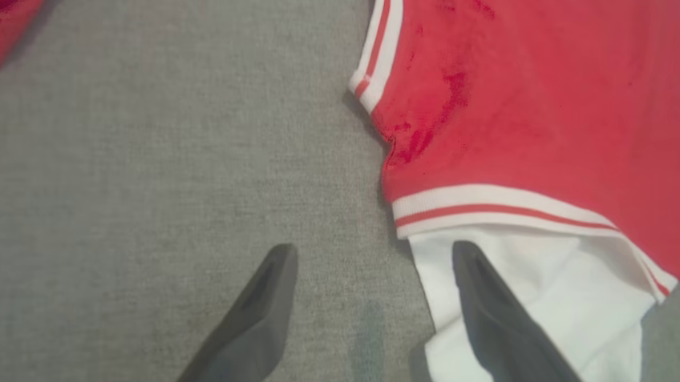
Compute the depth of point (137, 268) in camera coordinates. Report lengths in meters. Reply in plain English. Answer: The range from the camera to point (137, 268) is 0.138 m.
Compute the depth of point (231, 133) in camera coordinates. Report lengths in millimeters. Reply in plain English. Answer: The camera is separated from point (231, 133) by 164 mm.
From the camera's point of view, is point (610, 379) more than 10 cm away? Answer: Yes.
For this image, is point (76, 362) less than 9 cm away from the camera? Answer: No.
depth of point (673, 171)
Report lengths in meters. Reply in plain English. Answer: Point (673, 171) lies at roughly 0.223 m from the camera.
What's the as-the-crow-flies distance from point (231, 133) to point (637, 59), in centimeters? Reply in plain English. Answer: Measured point to point, point (231, 133) and point (637, 59) are 27.6 cm apart.
